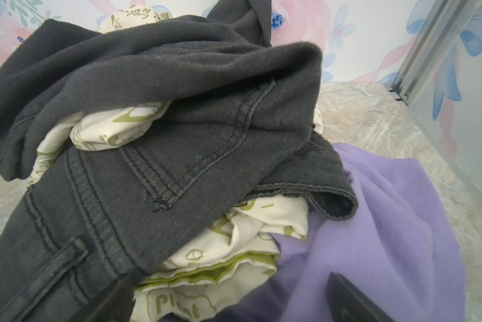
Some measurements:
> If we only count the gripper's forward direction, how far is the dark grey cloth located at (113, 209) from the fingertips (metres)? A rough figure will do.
0.03 m
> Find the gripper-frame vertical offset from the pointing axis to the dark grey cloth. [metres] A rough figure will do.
up: 0.02 m
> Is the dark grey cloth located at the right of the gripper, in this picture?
no
